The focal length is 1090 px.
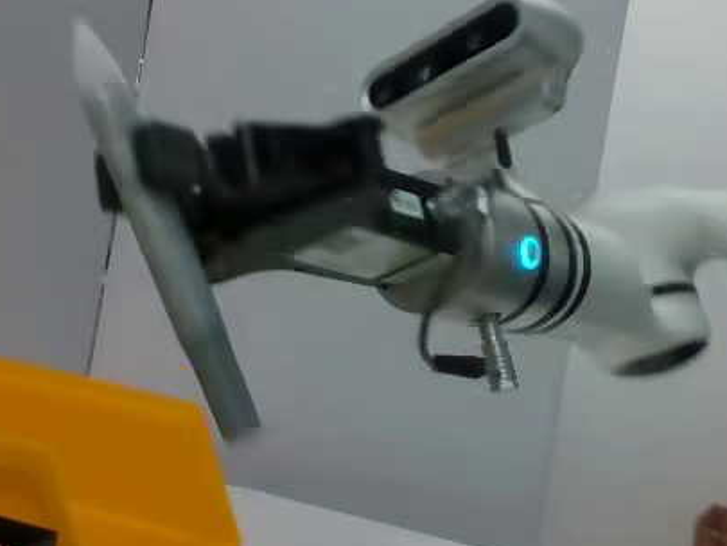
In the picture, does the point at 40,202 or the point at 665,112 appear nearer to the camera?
the point at 40,202

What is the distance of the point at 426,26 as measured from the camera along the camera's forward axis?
92.6 centimetres

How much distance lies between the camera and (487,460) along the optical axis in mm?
950

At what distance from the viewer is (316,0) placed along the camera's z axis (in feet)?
3.033

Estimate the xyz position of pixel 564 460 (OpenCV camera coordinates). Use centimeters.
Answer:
(52.4, 48.9, 289.6)

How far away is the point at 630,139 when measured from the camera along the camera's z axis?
2.769m

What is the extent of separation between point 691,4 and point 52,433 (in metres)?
2.485

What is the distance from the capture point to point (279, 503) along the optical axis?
857mm

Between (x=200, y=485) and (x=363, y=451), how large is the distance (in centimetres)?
42.1

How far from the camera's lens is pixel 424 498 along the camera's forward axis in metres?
0.952

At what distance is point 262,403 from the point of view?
94.6 centimetres

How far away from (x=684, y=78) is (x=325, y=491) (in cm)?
208.3

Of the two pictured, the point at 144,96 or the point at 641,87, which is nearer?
the point at 144,96

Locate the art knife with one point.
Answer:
(164,259)

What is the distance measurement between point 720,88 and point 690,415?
33.01 inches

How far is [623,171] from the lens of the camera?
2784 millimetres

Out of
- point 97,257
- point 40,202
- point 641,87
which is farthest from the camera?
point 641,87

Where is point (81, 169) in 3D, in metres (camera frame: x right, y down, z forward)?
(-0.225, -0.083, 0.867)
